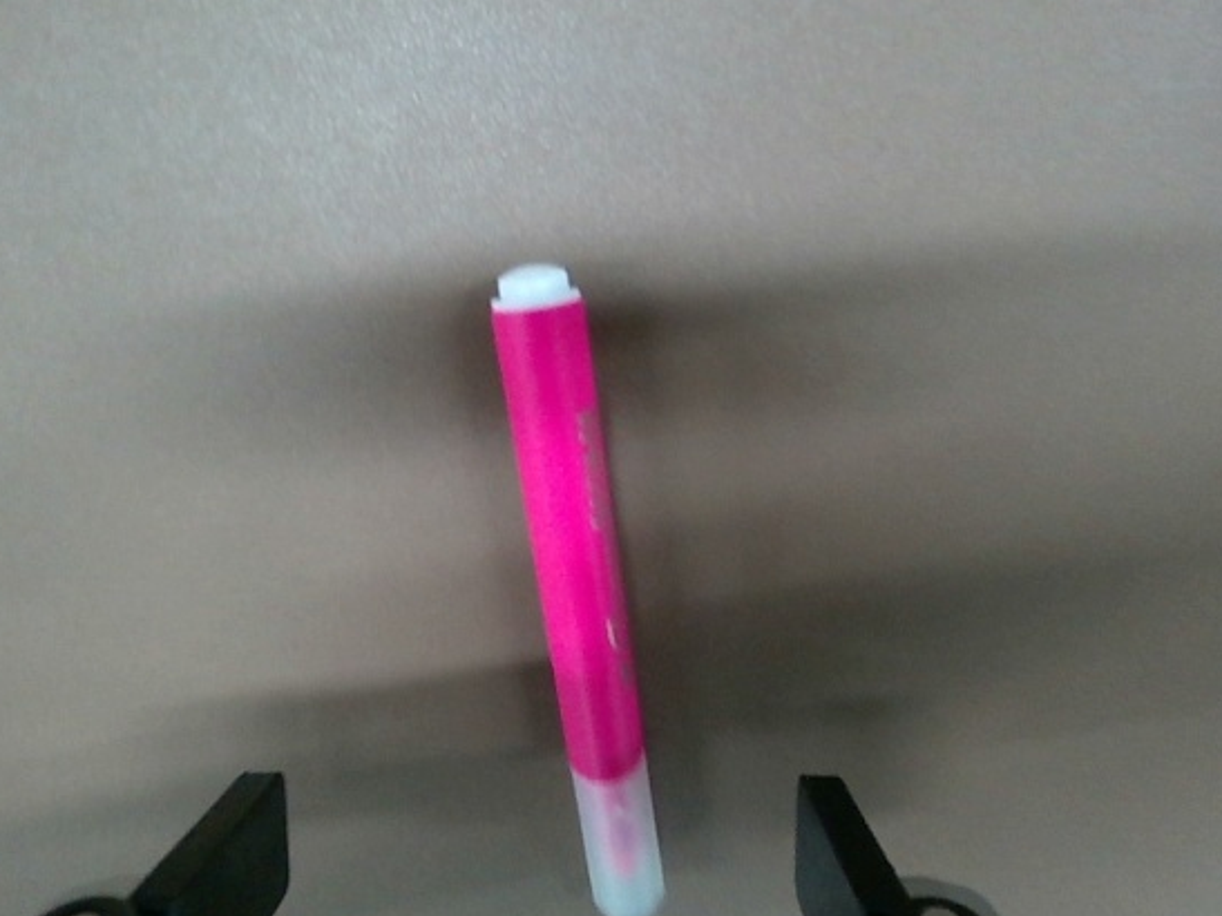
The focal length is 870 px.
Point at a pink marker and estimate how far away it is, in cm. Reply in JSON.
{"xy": [539, 313], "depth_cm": 14.3}
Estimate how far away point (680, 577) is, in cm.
17.0
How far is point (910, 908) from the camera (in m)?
0.11
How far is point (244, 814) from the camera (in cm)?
13.3
